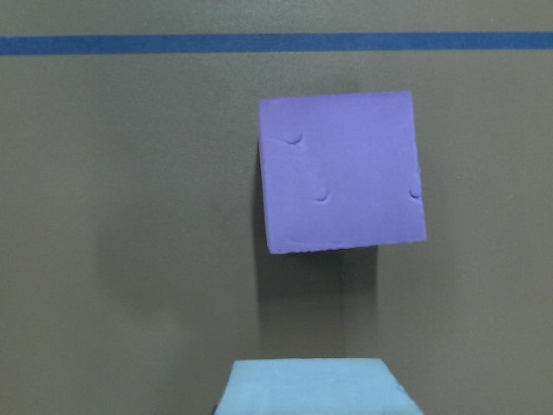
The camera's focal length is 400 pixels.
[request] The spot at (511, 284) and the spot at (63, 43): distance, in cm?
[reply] 27.7
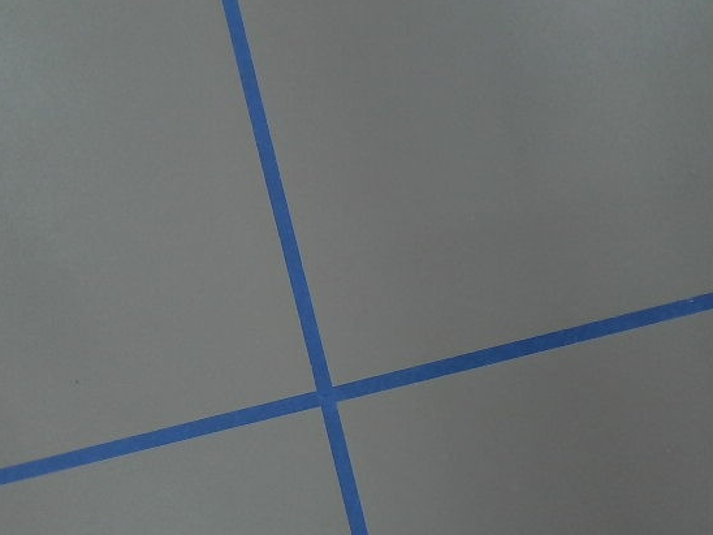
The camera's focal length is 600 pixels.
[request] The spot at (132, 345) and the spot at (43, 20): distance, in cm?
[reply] 22.1
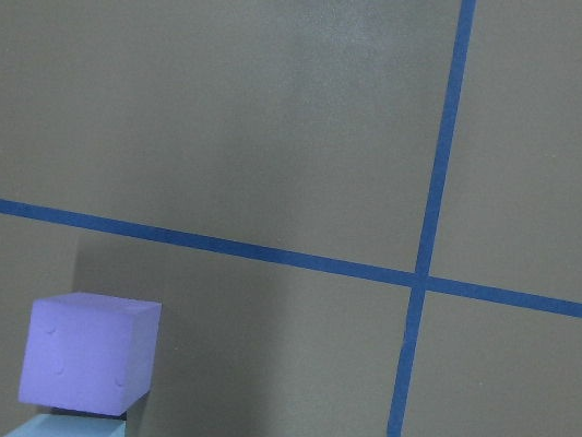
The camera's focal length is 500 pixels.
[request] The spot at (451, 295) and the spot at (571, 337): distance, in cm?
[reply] 8.9
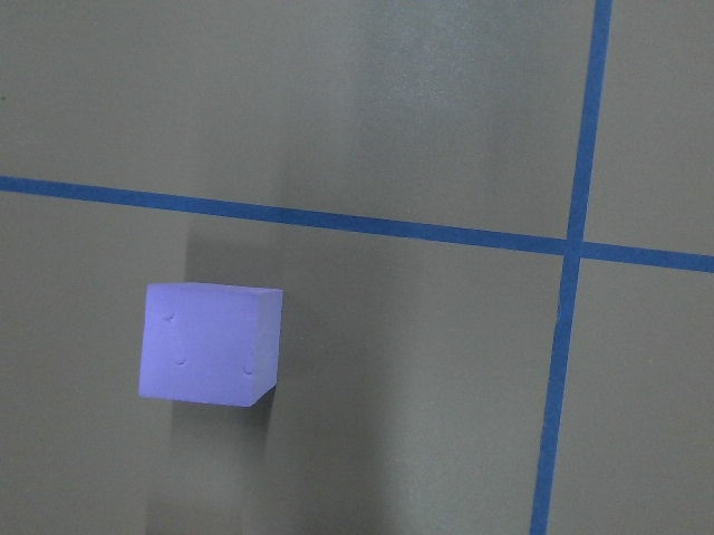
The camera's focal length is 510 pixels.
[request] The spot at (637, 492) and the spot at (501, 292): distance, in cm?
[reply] 14.7
